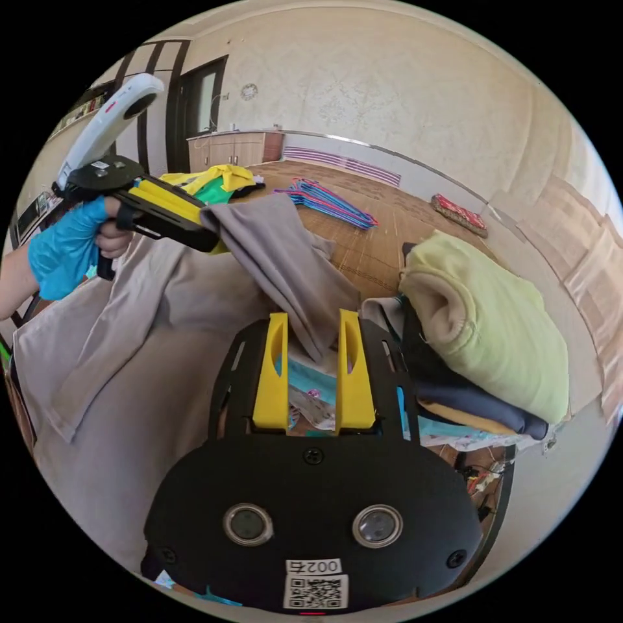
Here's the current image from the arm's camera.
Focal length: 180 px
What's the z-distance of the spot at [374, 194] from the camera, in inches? 43.6 in or so.
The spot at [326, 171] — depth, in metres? The camera is 1.499 m from the spot at [326, 171].
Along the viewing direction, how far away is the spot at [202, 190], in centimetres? Somewhere near 49.0 cm.
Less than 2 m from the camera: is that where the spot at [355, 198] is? Yes
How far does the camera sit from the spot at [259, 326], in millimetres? It's roughly 99 mm from the lens.
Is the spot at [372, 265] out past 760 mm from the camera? No
